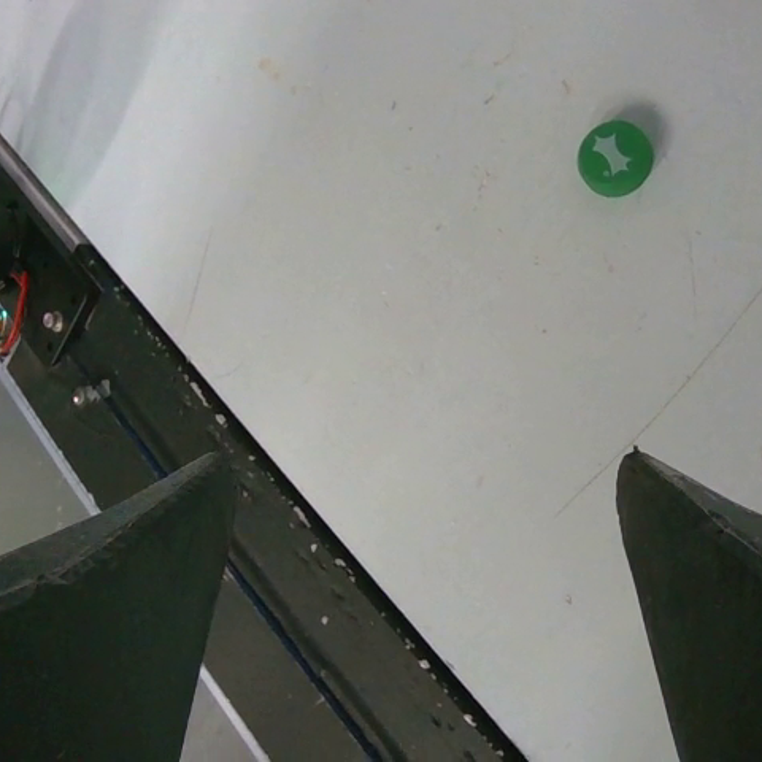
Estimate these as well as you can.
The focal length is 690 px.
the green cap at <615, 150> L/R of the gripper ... right
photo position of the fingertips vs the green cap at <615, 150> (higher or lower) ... lower
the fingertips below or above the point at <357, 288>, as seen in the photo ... below
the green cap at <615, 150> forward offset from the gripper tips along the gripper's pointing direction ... 170 mm
